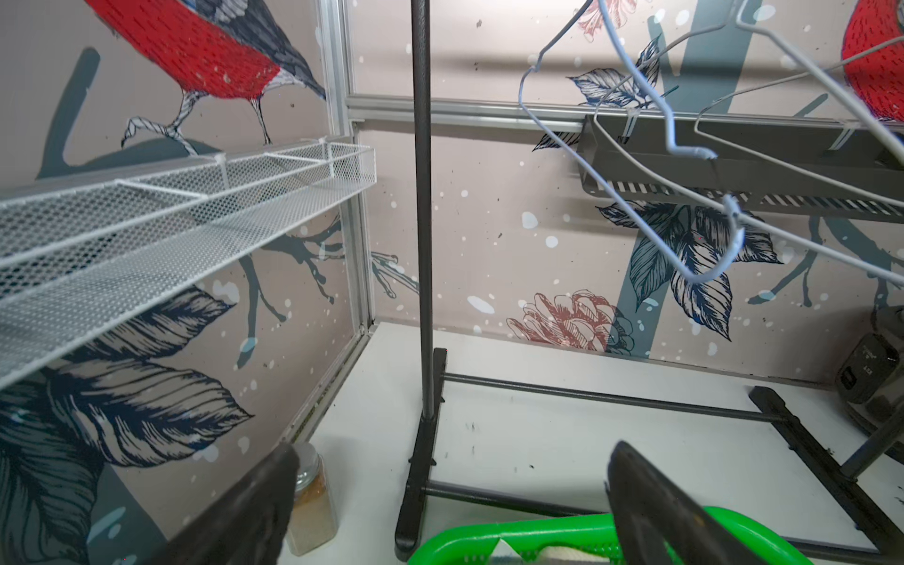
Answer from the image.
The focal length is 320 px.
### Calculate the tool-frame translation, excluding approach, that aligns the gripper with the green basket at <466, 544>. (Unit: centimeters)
You'd move 1.5 centimeters right and 24.3 centimeters down.

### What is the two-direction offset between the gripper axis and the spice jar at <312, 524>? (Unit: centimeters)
You'd move 14.6 centimeters left and 28.5 centimeters down.

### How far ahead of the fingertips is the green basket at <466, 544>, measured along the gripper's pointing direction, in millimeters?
91 millimeters forward.

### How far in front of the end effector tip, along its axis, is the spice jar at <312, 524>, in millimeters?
Around 127 millimeters to go.

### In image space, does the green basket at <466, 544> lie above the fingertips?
No.

